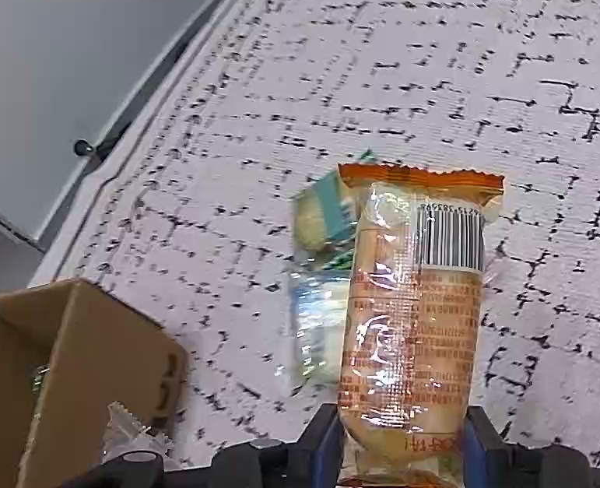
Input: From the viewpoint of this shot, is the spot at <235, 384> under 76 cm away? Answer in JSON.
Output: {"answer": true}
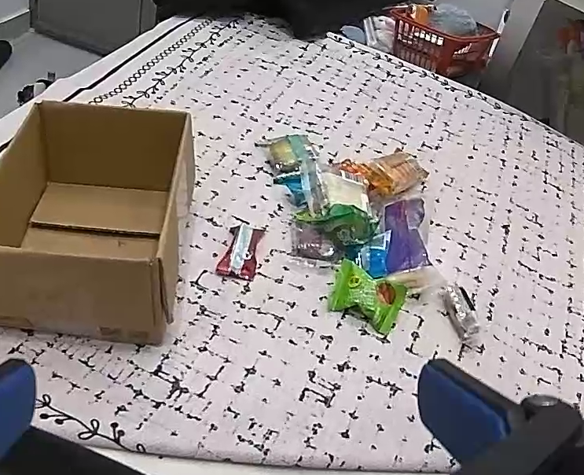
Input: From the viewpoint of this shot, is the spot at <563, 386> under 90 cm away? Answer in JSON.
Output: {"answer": true}
